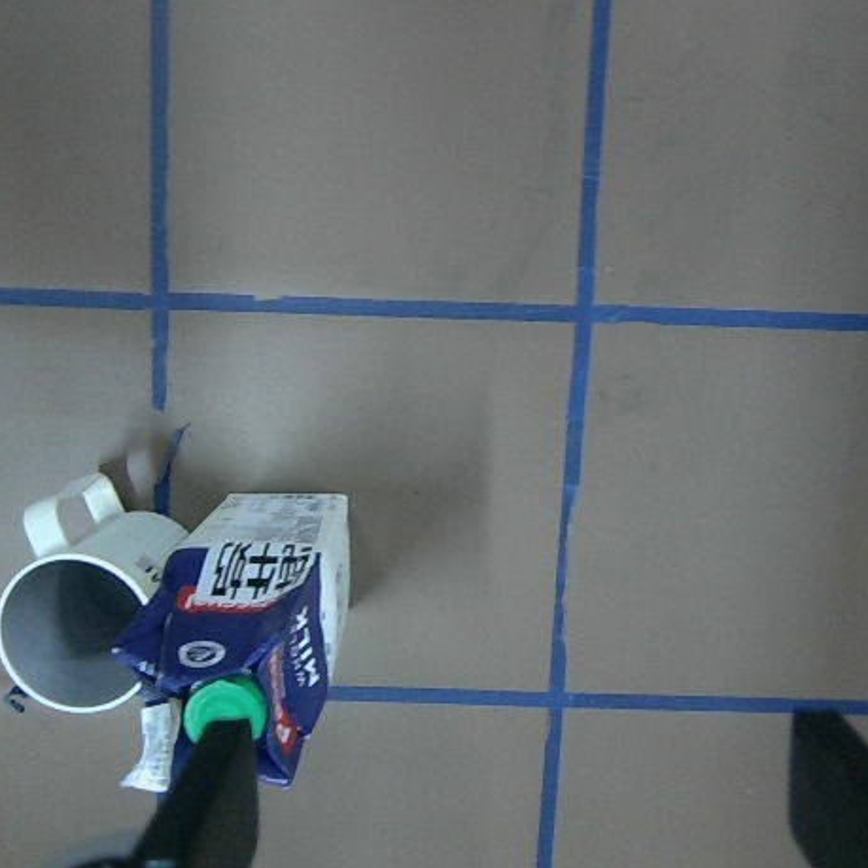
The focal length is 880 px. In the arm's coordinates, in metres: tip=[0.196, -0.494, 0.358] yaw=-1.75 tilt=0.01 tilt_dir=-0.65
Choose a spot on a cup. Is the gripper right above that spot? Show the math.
Cup: at (101, 553)
Spot straight below the gripper: (470, 453)
Offset right in the picture ~ -0.188 m
Offset up in the picture ~ -0.035 m
Picture right, in the arm's axes = (cos(yaw), sin(yaw)) = (cos(-1.75), sin(-1.75)) = (-0.178, -0.984)
Picture up, in the arm's axes = (-sin(yaw), cos(yaw)) = (0.984, -0.178)
Move = offset right * picture right + offset up * picture up = -0.188 * (-0.178, -0.984) + (-0.035) * (0.984, -0.178) = (-0.001, 0.191) m
Goal = tip + move = (0.196, -0.494) + (-0.001, 0.191) = (0.195, -0.303) m
Distance to move = sqrt((-0.001)**2 + 0.191**2) = 0.191 m
Lined up (within 0.02 m)? 0.191 >= 0.02, so no
